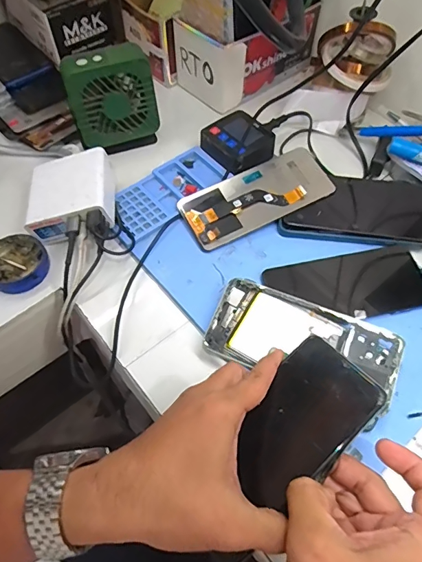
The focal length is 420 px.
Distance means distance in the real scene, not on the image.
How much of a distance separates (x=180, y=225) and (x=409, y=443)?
0.299 meters

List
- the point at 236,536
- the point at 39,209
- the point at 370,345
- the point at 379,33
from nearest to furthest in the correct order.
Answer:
the point at 236,536 → the point at 370,345 → the point at 39,209 → the point at 379,33

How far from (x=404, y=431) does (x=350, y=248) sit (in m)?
0.185

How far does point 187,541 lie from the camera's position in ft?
0.784

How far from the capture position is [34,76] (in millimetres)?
590

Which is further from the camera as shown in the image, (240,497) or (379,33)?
(379,33)

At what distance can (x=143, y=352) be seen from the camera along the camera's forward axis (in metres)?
0.391

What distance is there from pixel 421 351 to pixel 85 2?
58.6cm

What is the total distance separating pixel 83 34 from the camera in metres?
0.575

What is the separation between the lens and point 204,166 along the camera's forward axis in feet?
1.659

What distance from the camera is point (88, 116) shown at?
47.3 cm

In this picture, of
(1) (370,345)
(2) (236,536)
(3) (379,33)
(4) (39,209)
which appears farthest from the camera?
(3) (379,33)

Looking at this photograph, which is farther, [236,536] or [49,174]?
[49,174]

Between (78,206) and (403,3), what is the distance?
0.434m

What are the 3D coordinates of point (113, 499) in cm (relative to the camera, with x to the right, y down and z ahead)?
(-5.6, 12.6, 24.1)

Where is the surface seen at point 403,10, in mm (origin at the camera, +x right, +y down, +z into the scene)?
(222, -313, 485)

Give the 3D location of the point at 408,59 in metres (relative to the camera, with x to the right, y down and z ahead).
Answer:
(0.256, -0.287, 0.543)

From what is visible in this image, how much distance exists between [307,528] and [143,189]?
0.369 metres

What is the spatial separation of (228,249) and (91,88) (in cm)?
22.8

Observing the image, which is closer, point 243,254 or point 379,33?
point 243,254

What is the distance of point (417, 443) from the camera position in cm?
35.3

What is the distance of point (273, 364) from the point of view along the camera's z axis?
32.5cm

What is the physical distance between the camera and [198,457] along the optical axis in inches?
9.87
